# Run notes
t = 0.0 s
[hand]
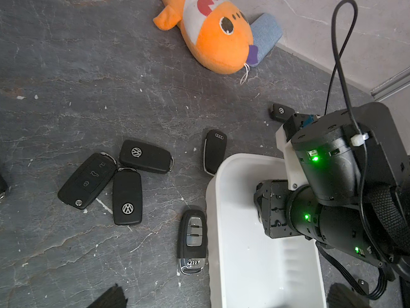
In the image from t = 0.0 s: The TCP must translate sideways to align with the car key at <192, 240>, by 46 millimetres to the left.
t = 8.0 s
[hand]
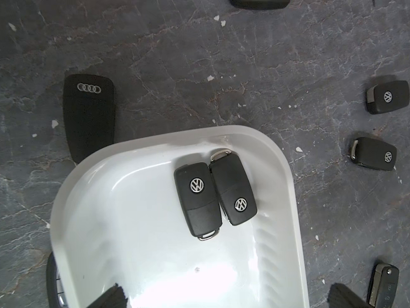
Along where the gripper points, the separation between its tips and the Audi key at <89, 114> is 102 millimetres.
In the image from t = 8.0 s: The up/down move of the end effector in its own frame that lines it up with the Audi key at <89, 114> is 57 millimetres up.
